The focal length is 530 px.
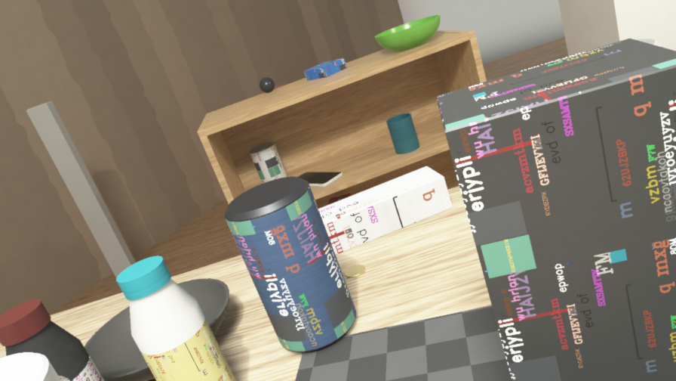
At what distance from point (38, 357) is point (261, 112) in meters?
1.001

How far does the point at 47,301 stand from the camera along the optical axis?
2.524 meters

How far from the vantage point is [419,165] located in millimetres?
1626

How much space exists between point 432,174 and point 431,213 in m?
0.042

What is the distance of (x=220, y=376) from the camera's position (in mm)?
349

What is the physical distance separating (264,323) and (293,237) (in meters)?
0.131

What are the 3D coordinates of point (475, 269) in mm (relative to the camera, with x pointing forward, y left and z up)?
(431, -113, -64)

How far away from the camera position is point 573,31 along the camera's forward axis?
1.660 meters

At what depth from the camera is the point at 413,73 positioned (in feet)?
5.052

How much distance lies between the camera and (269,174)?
1469mm

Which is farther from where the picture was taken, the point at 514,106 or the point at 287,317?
the point at 287,317

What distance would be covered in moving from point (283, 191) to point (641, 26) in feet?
4.544

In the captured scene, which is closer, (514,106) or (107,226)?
(514,106)

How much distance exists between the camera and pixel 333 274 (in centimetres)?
39.3

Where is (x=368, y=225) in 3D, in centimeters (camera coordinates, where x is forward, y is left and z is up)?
(53.7, -3.1, -3.6)

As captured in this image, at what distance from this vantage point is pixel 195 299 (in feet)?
1.142

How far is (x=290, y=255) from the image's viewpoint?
36.9 centimetres

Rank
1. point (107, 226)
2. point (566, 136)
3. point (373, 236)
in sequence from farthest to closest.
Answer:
1. point (107, 226)
2. point (373, 236)
3. point (566, 136)

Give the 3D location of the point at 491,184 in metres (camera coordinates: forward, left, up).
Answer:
(0.207, -0.060, 0.003)

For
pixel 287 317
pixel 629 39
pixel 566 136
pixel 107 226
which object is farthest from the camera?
pixel 107 226

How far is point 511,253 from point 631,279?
50 millimetres

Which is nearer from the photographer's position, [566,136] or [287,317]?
[566,136]

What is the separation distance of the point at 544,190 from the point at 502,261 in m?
0.035
